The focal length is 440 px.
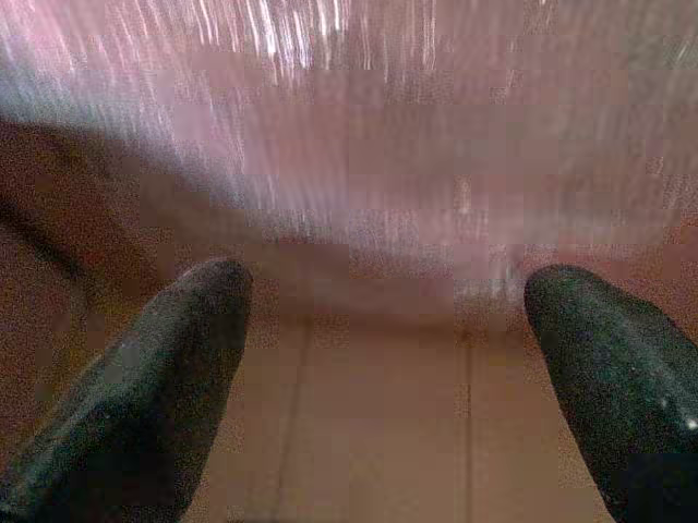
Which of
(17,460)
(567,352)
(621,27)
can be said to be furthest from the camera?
(621,27)

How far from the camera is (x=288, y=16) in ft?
0.618

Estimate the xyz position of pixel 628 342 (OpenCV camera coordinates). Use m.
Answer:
(0.044, 0.014, 0.068)

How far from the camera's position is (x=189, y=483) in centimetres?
6.8

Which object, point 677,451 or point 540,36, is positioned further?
point 540,36

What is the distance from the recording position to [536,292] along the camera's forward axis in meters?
0.096

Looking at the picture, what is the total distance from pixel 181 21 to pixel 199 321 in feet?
0.594

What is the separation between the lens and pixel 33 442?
0.054 m

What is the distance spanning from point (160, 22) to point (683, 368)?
9.10 inches

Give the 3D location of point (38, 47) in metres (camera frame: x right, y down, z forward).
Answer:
(-0.162, -0.110, 0.229)

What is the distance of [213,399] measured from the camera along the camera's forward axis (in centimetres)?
7.4

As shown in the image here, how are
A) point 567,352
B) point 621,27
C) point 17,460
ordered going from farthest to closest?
point 621,27
point 567,352
point 17,460

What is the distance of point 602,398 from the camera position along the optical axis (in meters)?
0.070

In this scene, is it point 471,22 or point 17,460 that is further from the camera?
point 471,22

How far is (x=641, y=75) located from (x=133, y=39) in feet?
0.783

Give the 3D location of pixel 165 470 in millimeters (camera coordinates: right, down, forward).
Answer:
(-26, 31, 63)

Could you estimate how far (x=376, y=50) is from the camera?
19.6cm

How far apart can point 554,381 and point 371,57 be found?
0.166 metres

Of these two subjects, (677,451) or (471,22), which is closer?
(677,451)

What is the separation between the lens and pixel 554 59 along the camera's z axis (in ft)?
0.626

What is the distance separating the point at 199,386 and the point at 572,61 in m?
0.203

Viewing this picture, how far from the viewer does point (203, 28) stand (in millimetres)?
200

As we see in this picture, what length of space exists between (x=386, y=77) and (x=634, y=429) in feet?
0.601
